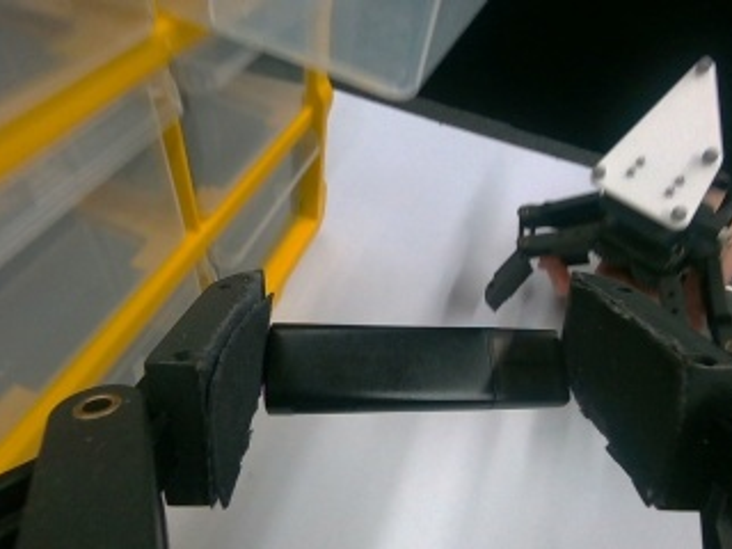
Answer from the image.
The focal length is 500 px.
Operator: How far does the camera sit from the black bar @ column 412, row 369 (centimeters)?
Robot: The depth is 8.7 cm.
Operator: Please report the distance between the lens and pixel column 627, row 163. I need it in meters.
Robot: Roughly 0.259 m from the viewpoint.
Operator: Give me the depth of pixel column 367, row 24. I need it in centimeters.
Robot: Estimated at 13.8 cm.
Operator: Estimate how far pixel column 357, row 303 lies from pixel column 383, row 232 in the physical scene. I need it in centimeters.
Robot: 7.7 cm or so.
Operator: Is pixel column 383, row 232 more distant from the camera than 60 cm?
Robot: No
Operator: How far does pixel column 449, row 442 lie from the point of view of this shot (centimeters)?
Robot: Estimated at 31.0 cm.
